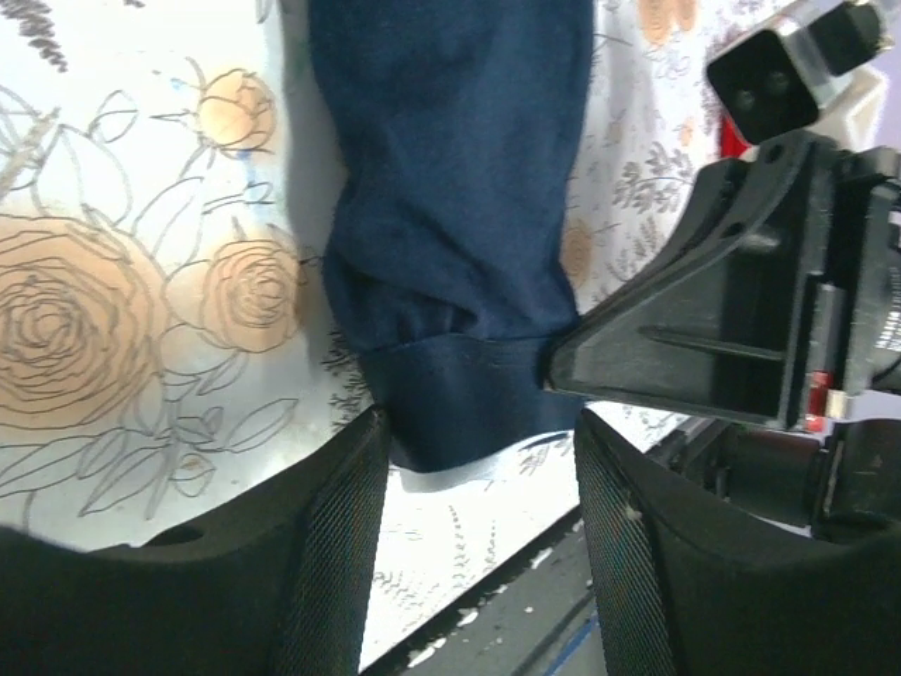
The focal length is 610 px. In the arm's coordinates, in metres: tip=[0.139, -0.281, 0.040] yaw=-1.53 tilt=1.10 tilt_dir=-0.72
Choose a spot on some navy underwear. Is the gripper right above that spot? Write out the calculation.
Navy underwear: pixel (456, 211)
Spot straight below the gripper: (431, 409)
Gap right in the image ≈ 0.005 m
Gap up in the image ≈ 0.051 m
Image right, in the arm's axes = (cos(yaw), sin(yaw)) = (cos(-1.53), sin(-1.53)) = (0.041, -0.999)
Image up, in the arm's axes = (-sin(yaw), cos(yaw)) = (0.999, 0.041)
Move = gap right * image right + gap up * image up = 0.005 * (0.041, -0.999) + 0.051 * (0.999, 0.041) = (0.051, -0.003) m
Goal = tip + move = (0.139, -0.281) + (0.051, -0.003) = (0.190, -0.284) m
Distance to move = sqrt(0.051^2 + (-0.003)^2) = 0.051 m
Lined up (within 0.02 m)? 0.051 >= 0.02, so no
